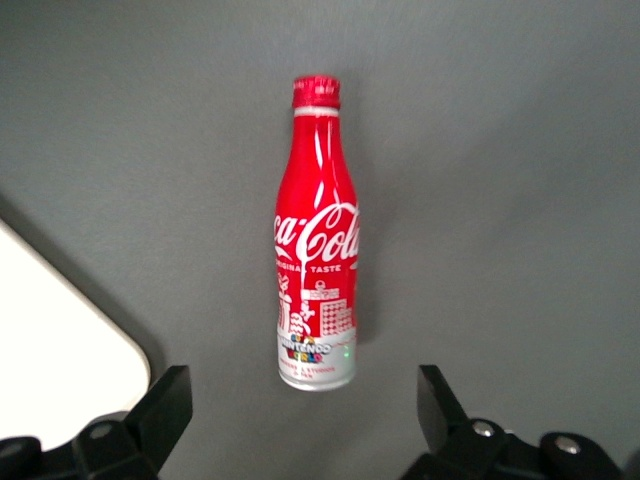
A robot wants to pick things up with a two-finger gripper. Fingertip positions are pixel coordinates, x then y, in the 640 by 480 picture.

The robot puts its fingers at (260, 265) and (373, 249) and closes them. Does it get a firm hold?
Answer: Yes

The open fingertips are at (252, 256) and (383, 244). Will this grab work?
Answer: Yes

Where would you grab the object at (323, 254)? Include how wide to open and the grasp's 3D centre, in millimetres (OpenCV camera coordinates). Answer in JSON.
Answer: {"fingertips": [[257, 236], [374, 233]], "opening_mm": 73, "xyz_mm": [-5, -4, 241]}

